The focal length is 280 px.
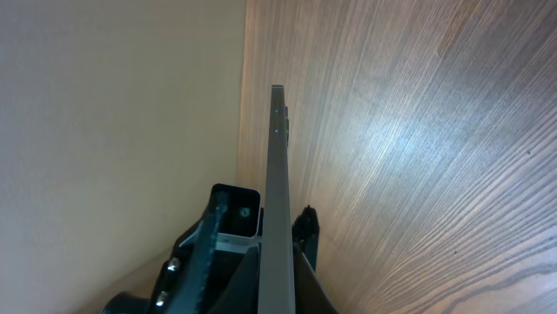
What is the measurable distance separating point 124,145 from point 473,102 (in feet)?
1.929

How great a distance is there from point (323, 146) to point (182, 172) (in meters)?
0.371

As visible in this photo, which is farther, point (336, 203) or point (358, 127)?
point (336, 203)

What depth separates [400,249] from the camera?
1.769ft

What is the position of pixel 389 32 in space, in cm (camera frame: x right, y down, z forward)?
(15.9, -17.2, 39.2)

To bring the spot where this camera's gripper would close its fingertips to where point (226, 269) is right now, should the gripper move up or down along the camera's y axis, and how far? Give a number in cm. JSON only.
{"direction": "down", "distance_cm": 3.9}

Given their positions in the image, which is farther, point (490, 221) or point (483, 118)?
point (490, 221)

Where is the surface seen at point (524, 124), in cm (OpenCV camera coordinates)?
(28.8, -3.7, 32.4)

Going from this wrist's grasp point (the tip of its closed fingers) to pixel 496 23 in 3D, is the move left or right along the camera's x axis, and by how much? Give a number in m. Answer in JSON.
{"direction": "right", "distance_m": 0.242}

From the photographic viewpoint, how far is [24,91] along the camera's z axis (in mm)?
394

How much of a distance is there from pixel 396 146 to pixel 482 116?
129 mm

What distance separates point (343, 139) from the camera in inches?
21.01

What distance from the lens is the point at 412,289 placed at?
55.7cm

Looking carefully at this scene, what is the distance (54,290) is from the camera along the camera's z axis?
638 millimetres

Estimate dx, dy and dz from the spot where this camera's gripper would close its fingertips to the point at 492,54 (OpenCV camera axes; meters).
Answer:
(0.248, -0.151, 0.224)

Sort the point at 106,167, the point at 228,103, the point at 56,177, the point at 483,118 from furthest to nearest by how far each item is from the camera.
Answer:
the point at 228,103 → the point at 106,167 → the point at 56,177 → the point at 483,118

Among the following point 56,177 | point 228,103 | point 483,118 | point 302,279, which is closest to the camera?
point 302,279

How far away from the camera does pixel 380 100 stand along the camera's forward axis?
44.3 cm

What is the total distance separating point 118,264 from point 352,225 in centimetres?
61.9

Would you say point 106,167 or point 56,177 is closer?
point 56,177

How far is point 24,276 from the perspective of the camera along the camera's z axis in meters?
0.561

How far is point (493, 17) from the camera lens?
0.305 meters

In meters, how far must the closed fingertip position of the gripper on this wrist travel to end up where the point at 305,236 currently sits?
0.043

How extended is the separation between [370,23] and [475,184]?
27.1 centimetres

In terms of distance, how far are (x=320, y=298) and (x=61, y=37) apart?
492 millimetres

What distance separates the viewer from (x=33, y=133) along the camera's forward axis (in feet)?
1.415

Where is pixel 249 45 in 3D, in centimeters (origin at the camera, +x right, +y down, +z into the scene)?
(-5.8, -24.2, 61.8)
